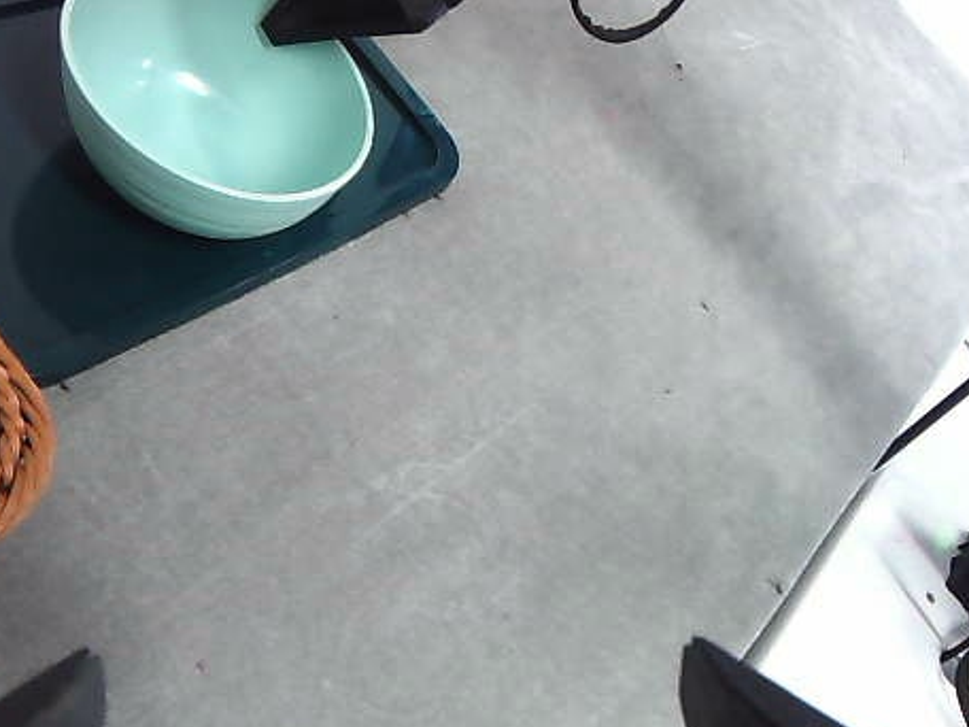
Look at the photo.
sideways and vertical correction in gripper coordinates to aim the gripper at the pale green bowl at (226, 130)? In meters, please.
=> Left by 0.076 meters; up by 0.049 meters.
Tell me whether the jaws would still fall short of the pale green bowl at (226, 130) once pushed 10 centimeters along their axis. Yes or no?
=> Yes.
